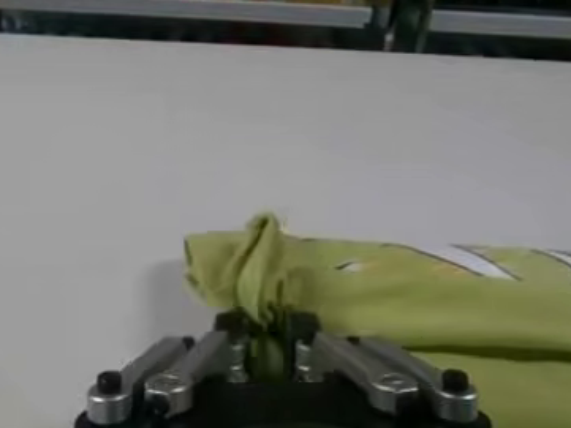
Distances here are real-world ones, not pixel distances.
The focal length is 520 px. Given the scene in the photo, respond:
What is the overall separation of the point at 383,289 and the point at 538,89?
0.312 metres

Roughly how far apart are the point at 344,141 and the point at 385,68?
14.9cm

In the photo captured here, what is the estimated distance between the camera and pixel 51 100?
399 millimetres

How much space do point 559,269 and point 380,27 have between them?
32.90 inches

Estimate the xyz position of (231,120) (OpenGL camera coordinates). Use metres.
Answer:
(-0.041, 0.071, -0.393)

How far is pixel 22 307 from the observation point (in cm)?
23.2

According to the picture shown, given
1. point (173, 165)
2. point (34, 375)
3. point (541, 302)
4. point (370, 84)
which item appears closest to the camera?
point (34, 375)

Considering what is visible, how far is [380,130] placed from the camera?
0.395 meters

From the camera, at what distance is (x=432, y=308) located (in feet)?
0.829

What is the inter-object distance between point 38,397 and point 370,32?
991mm

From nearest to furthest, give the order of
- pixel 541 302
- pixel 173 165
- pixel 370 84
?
pixel 541 302, pixel 173 165, pixel 370 84

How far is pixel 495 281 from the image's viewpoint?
0.821 ft

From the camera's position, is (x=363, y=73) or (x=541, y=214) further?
(x=363, y=73)

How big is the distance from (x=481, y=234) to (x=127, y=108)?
0.269 metres

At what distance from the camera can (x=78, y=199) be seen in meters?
0.300

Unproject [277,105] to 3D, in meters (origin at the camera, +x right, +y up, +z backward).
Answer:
(-0.007, 0.087, -0.418)

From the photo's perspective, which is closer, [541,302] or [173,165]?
[541,302]

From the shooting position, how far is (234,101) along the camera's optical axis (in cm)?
41.8

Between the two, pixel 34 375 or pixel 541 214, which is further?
pixel 541 214

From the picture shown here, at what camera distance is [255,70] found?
47.0cm

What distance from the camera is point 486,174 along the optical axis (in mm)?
357

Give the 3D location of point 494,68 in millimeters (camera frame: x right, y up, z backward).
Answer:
(196, 138, -511)

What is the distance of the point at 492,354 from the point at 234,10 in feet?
2.967
